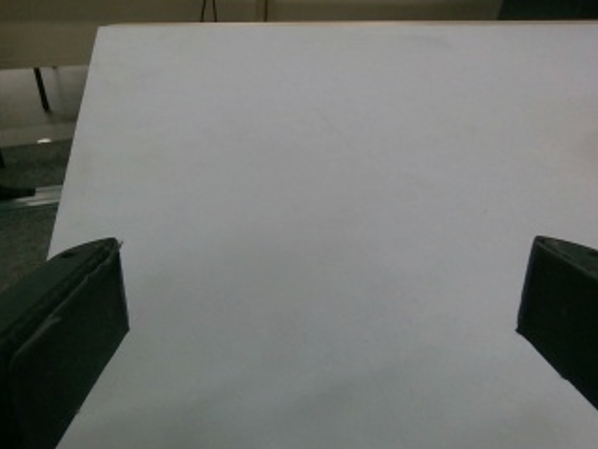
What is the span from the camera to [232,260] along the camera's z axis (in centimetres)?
17.0

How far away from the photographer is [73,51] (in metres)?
0.920

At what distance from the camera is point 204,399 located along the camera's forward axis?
127 millimetres

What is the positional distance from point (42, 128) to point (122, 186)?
1.319m

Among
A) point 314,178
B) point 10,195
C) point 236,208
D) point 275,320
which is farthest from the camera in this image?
point 10,195

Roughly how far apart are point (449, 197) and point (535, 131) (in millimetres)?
112

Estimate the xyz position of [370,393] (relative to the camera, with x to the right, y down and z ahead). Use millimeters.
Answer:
(24, 56, 135)

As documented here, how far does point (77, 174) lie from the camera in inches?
7.83

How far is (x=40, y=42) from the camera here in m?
0.892

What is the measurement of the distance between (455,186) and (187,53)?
22.7cm

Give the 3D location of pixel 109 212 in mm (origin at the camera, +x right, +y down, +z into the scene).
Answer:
(-87, -6, 182)

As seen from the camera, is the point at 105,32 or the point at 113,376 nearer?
the point at 113,376

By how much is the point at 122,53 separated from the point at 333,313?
0.268 m

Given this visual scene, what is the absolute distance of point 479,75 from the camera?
34.1 cm

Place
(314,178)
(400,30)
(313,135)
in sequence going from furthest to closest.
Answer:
(400,30) > (313,135) > (314,178)

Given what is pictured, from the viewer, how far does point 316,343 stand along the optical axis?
0.480 ft

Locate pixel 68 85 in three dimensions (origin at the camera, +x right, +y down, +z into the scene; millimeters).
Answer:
(-848, -511, 1447)

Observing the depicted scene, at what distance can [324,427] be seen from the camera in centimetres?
12.6

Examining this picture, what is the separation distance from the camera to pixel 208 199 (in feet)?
0.642

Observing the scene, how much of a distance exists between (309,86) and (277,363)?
0.214 meters

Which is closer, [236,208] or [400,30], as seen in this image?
[236,208]

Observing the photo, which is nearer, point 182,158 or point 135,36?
point 182,158

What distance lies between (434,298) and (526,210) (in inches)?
3.48
